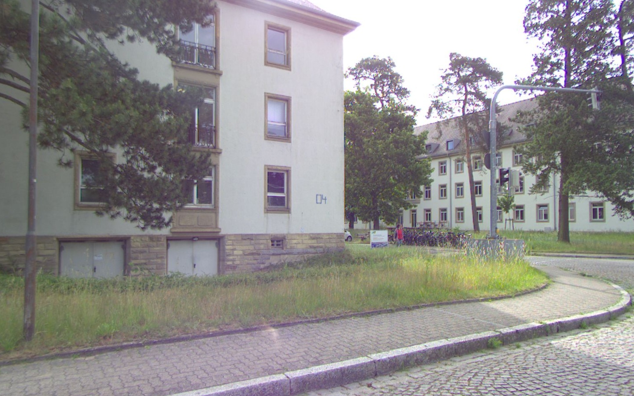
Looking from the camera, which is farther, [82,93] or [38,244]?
[38,244]

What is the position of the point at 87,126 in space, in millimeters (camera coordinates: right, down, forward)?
(-4468, -1336, 8139)

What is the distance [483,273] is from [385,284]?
9.77 ft

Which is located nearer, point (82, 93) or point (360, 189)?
point (82, 93)

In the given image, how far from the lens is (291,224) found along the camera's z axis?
21.9 metres

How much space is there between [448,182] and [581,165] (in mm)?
41206

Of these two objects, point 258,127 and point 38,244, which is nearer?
point 38,244

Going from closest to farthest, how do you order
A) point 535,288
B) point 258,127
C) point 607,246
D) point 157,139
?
point 535,288
point 157,139
point 258,127
point 607,246

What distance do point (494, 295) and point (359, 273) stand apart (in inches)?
117

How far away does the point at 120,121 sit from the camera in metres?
7.97

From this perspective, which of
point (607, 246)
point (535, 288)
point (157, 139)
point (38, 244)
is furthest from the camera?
point (607, 246)

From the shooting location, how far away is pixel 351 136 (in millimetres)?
38402

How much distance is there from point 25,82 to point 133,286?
464cm

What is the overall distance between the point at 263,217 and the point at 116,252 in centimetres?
683

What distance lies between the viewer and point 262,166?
21.0 meters

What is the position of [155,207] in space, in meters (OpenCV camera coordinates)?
(-4.41, 0.24, 11.48)

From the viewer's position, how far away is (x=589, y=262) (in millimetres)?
18372

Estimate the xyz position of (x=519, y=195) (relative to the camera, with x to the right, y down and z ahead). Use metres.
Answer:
(25.82, -0.30, 58.24)

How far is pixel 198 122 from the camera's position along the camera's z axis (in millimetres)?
19054

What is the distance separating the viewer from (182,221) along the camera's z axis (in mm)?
18560

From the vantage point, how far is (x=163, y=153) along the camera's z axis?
36.0 ft

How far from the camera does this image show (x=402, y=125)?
37.7 metres

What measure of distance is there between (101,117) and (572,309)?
30.0ft
